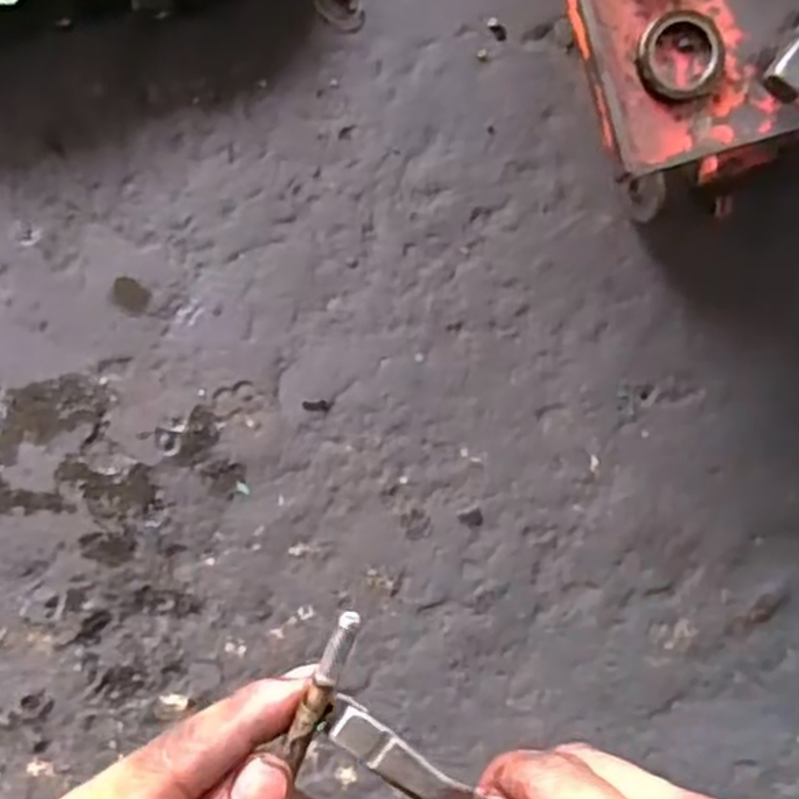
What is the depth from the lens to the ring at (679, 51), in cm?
28.7
